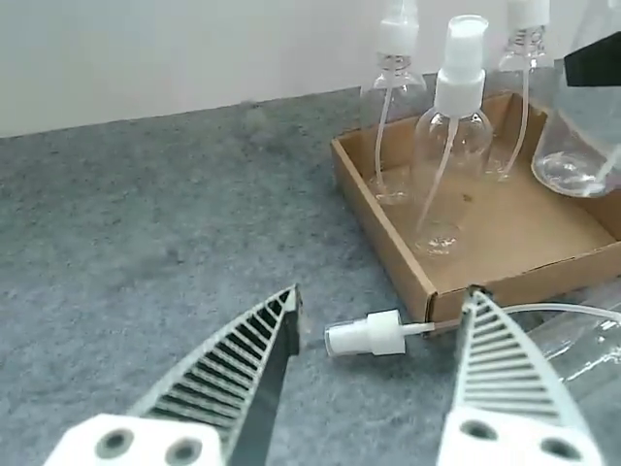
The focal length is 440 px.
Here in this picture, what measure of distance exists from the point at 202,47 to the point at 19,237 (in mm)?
225

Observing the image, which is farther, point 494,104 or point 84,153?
point 84,153

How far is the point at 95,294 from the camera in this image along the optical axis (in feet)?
0.96

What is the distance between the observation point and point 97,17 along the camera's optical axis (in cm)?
38.0

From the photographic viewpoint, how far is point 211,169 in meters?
0.38

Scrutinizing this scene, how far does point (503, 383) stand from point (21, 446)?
24.8 cm

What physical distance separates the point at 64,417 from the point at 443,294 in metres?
0.21

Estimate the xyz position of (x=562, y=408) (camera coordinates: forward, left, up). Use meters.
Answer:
(0.080, -0.046, -0.032)

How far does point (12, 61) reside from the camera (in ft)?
1.31

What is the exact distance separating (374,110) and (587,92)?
0.12 metres

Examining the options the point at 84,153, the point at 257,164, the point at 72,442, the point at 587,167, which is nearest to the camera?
the point at 72,442

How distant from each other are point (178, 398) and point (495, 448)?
0.06 meters

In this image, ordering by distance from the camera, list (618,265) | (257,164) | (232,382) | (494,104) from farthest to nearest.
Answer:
(257,164)
(494,104)
(618,265)
(232,382)

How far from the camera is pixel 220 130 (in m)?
0.42

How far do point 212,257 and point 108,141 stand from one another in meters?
0.20

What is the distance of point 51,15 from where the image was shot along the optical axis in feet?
1.23

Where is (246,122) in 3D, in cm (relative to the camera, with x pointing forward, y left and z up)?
(42.1, 6.0, 10.6)

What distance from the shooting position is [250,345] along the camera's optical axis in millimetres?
108

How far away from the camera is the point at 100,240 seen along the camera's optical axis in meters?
0.33

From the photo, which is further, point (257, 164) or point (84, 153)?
point (84, 153)

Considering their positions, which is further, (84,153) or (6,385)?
(84,153)

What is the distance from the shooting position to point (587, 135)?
19.6cm

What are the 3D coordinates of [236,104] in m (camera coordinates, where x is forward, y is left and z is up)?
(0.447, 0.075, 0.131)
